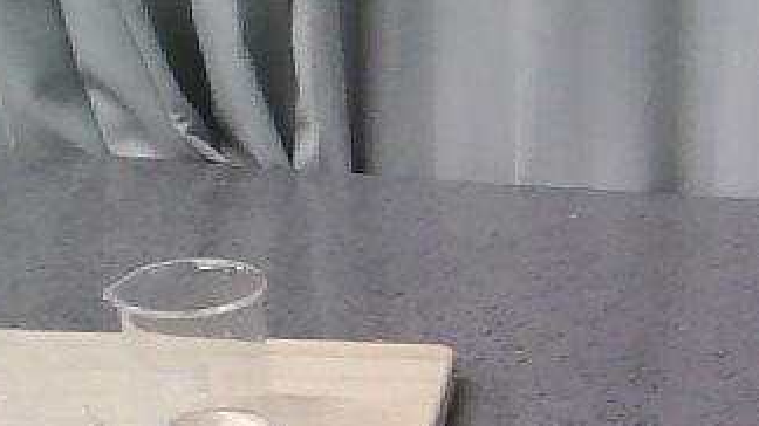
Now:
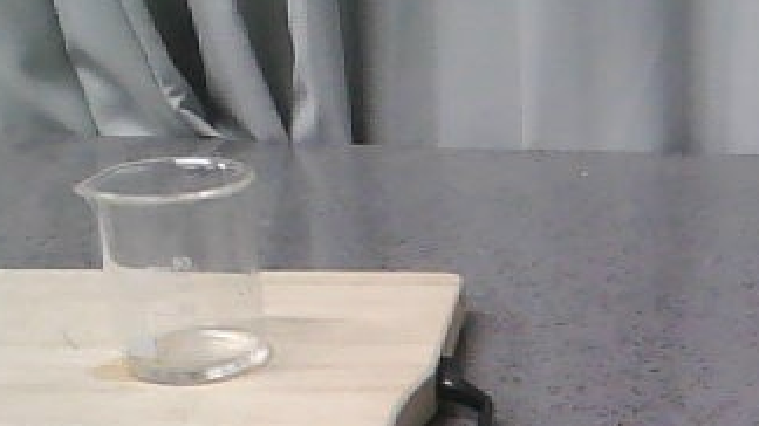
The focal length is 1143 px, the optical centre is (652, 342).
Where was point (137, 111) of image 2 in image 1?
[145, 133]
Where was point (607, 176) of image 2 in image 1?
[595, 218]
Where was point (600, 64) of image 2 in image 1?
[592, 104]
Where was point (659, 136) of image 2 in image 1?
[647, 175]
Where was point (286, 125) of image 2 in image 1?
[289, 153]
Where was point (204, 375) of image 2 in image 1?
out of view
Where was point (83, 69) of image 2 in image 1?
[94, 92]
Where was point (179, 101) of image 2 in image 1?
[186, 127]
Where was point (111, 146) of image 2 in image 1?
[121, 167]
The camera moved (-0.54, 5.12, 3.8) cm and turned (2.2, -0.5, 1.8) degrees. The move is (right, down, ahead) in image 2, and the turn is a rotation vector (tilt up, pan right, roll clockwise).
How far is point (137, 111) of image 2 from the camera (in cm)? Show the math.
Match in image 1: (145, 133)
Lens distortion: small
Corrected for the turn = (145, 133) rotated by (-2.2, 0.5, -1.8) degrees = (154, 194)
Disparity in y = 194 - 111 = 83 px
Pixels from centre = 194 - 342 = -148 px
Depth = (focal length * move down - pixels from centre * move ahead) / disparity = (1143 * 5.12 - (-148) * 3.8) / 83 = (5852.16 - (-562.4)) / 83 = 6414.56 / 83 = 77.3 cm
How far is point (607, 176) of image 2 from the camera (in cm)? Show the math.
Match in image 1: (595, 218)
Lens distortion: small
Corrected for the turn = (595, 218) rotated by (-2.2, 0.5, -1.8) degrees = (602, 264)
Disparity in y = 264 - 176 = 88 px
Pixels from centre = 264 - 342 = -78 px
Depth = (focal length * move down - pixels from centre * move ahead) / disparity = (1143 * 5.12 - (-78) * 3.8) / 88 = (5852.16 - (-296.4)) / 88 = 6148.56 / 88 = 69.9 cm
